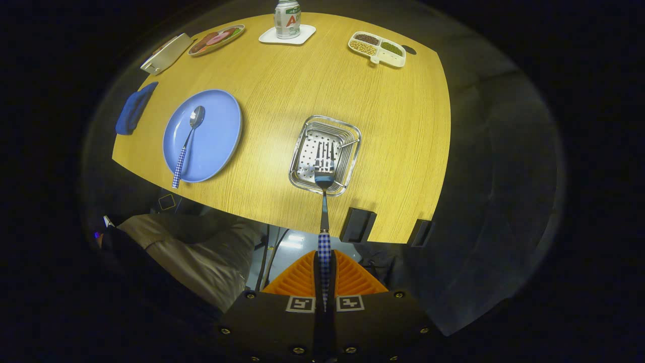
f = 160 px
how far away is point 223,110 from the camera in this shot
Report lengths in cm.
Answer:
24.8 centimeters
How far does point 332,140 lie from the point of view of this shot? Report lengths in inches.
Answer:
11.1 inches
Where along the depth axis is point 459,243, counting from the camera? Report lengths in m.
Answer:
0.274 meters
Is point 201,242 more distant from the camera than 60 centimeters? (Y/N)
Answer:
N
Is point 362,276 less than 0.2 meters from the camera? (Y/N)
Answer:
Y
